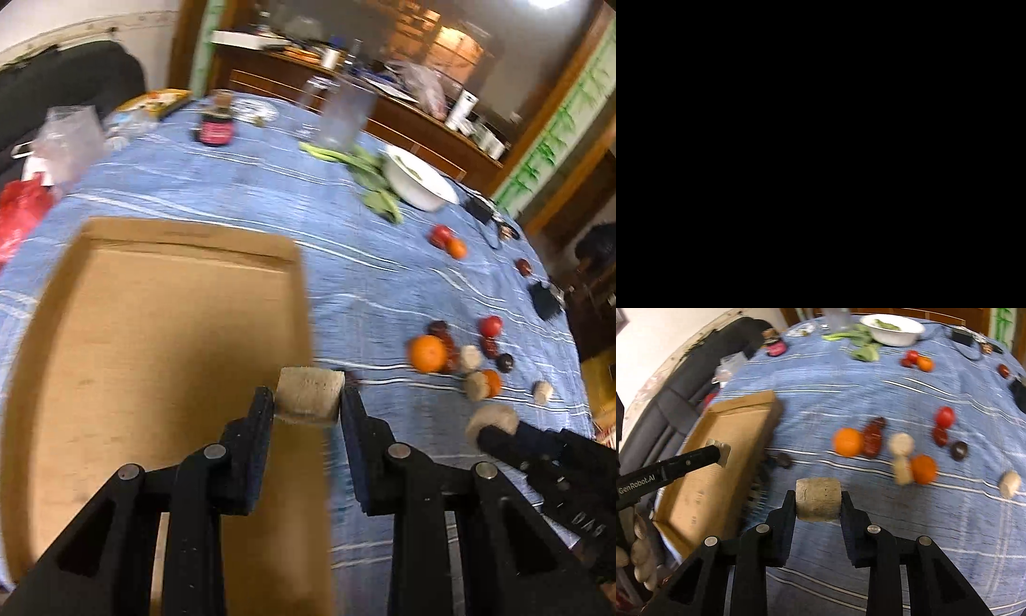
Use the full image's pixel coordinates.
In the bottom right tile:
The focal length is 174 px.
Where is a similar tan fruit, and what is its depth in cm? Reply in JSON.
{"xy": [818, 499], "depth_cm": 10.8}
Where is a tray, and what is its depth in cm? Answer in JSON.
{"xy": [739, 436], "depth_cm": 30.5}
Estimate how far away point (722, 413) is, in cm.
36.5
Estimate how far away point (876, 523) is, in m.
0.17
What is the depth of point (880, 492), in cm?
18.4
